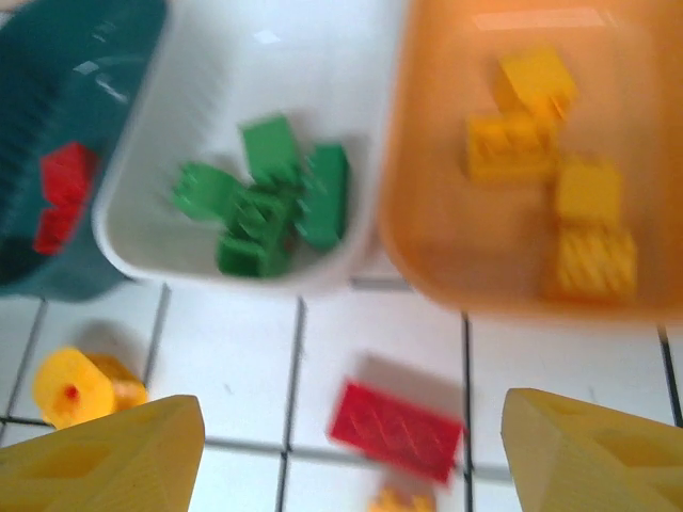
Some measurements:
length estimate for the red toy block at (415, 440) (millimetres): 60
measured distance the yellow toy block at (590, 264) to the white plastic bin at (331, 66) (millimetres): 234
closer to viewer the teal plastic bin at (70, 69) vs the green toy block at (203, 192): green toy block
